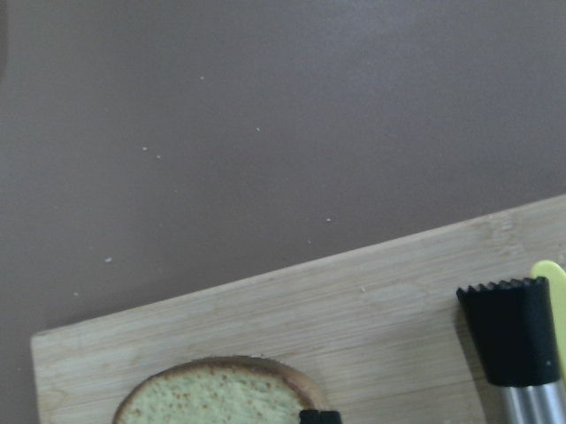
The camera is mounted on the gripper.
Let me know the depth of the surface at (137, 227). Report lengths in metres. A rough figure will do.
Roughly 0.24m.
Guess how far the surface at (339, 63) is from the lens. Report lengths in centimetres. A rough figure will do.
Roughly 23cm from the viewpoint.
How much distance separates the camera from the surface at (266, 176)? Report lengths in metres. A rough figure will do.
I'd estimate 0.22m.
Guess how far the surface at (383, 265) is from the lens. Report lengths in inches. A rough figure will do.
Looks like 7in.
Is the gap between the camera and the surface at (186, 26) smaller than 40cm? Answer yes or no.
Yes
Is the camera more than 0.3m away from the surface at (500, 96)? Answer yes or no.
No
